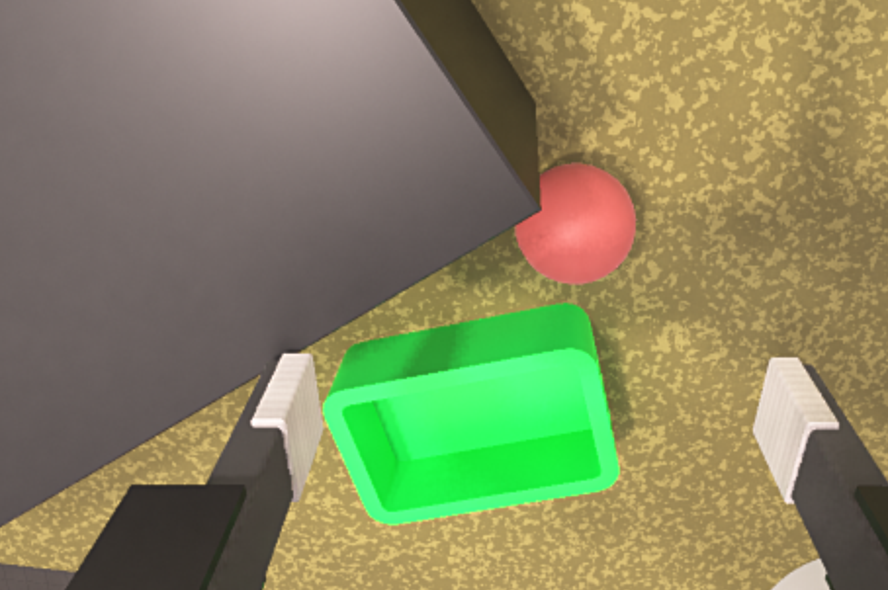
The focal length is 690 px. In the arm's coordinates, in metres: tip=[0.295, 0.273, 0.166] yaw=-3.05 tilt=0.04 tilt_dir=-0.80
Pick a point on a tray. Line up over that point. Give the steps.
Tray: pixel (474, 422)
Where the gripper would land: (537, 268)
Offset right in the image ≈ -0.022 m
Offset up in the image ≈ -0.087 m
Image right, in the arm's axes = (cos(yaw), sin(yaw)) = (cos(-3.05), sin(-3.05)) = (-0.996, -0.091)
Image up, in the arm's axes = (-sin(yaw), cos(yaw)) = (0.091, -0.996)
Move = offset right · image right + offset up · image up = -0.022 · (-0.996, -0.091) + (-0.087) · (0.091, -0.996) = (0.014, 0.089) m
Goal = tip + move = (0.295, 0.273) + (0.014, 0.089) = (0.309, 0.362) m
Distance to move = √(0.014² + 0.089²) = 0.090 m
Already lined up (within 0.02 m)? 0.090 ≥ 0.02, so no
